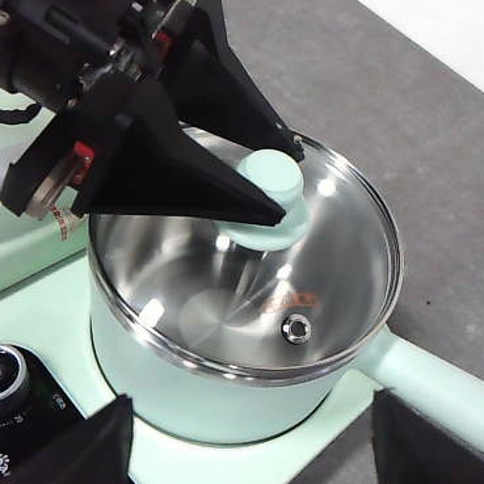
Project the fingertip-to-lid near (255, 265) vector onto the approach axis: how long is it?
19.1 centimetres
